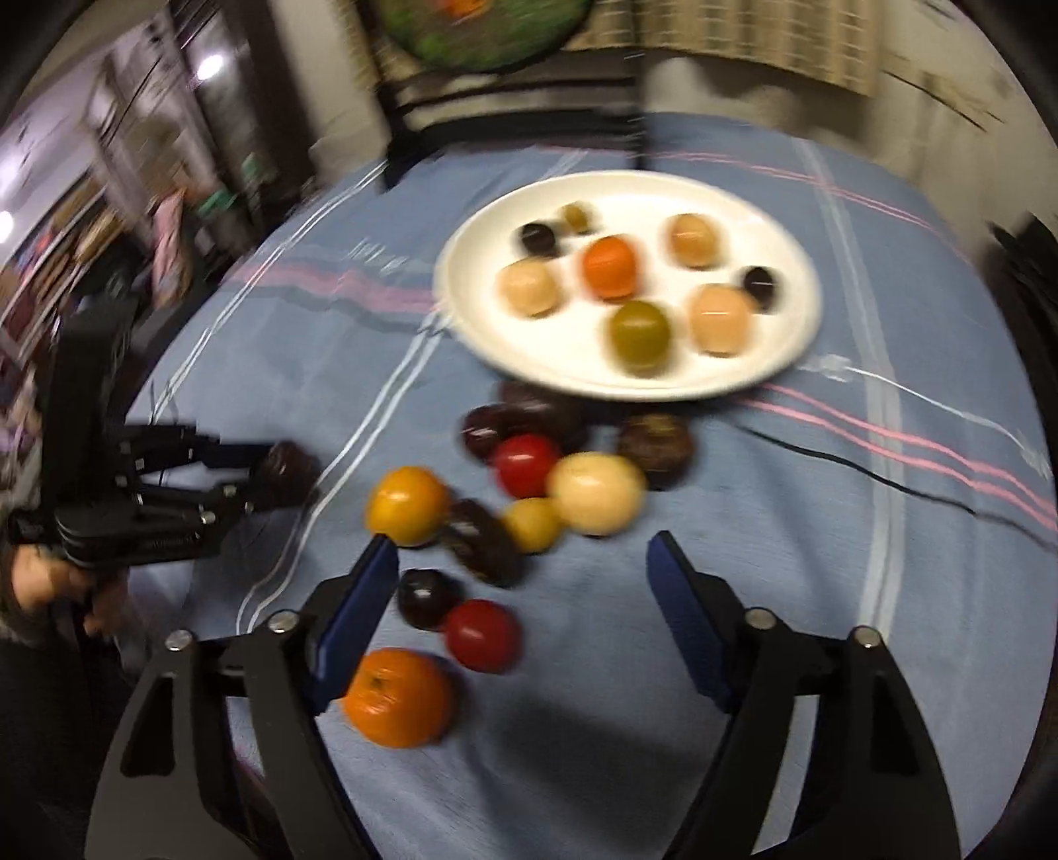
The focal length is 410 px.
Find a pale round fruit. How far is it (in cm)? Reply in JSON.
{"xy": [596, 491], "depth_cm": 16.2}
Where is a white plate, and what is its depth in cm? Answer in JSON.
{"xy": [560, 350], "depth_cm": 23.8}
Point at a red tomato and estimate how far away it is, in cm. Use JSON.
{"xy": [483, 634], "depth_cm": 14.7}
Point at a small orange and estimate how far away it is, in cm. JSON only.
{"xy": [398, 703], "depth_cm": 12.2}
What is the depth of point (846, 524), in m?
0.15
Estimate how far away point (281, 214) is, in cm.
130.6
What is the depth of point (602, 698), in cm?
13.9
